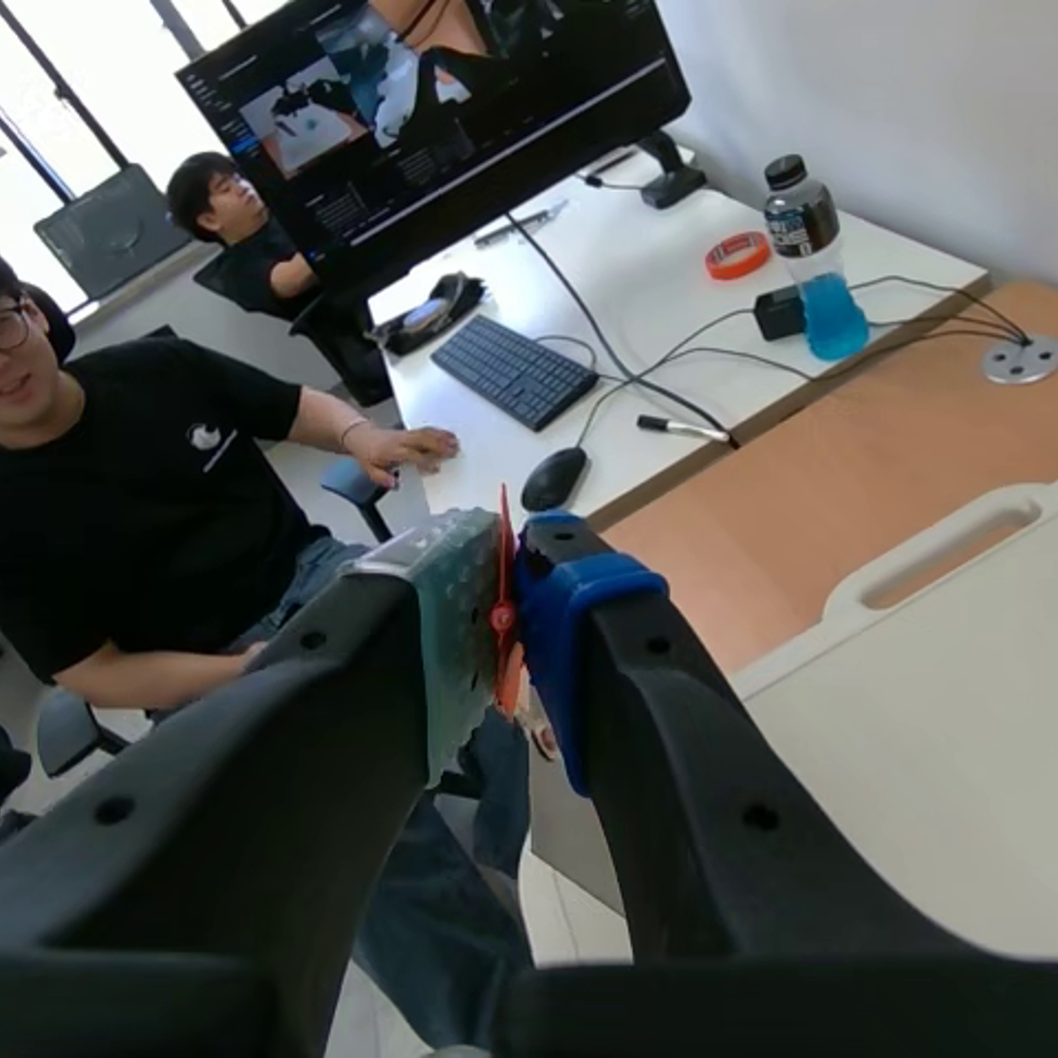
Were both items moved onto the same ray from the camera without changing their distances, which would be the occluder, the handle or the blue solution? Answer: The handle
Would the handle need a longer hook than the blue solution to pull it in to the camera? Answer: No
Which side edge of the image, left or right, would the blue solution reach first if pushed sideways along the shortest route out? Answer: Right
